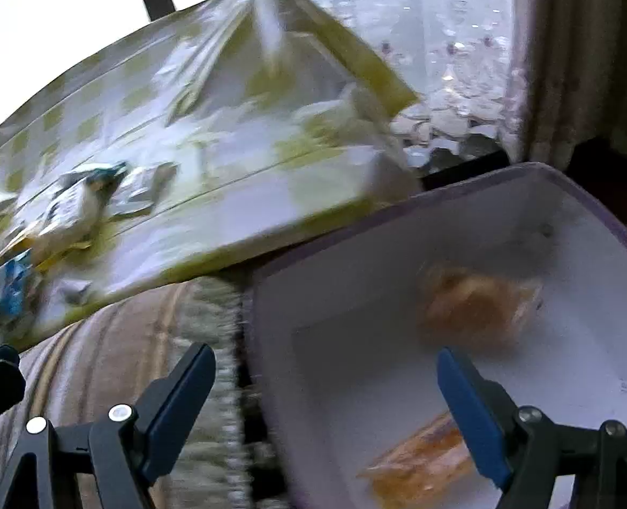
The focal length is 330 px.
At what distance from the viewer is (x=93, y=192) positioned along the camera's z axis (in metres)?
0.297

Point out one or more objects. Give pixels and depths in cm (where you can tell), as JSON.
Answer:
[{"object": "striped cushioned seat", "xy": [119, 354], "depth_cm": 15.2}, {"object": "blue packet", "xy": [9, 293]}, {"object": "yellow-checked cloth", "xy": [226, 194], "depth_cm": 26.9}]

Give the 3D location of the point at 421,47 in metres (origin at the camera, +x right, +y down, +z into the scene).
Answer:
(0.307, -0.606, 0.790)

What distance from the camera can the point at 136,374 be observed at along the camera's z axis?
143mm

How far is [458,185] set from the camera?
0.848 ft

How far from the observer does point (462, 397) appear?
85mm

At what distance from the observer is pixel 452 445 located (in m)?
0.196

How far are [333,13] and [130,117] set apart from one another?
0.572m

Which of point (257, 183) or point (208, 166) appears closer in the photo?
point (257, 183)

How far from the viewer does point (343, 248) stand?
0.868 feet

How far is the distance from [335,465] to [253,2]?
0.496 meters

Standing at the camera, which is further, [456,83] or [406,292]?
[456,83]

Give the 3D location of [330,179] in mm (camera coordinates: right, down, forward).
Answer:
(13, -58, 249)

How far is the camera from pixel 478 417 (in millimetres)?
73

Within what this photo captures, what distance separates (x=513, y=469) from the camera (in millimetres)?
52

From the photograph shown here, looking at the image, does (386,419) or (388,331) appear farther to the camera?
(388,331)

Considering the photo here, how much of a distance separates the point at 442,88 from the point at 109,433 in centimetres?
110.2

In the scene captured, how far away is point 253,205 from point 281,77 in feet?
0.524
